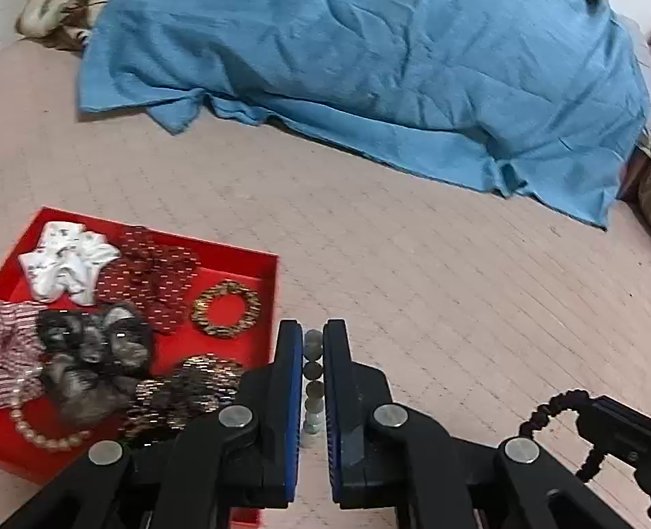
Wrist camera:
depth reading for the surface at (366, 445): 3 inches
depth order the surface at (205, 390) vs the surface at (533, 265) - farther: The surface at (533, 265)
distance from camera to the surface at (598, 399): 7 inches
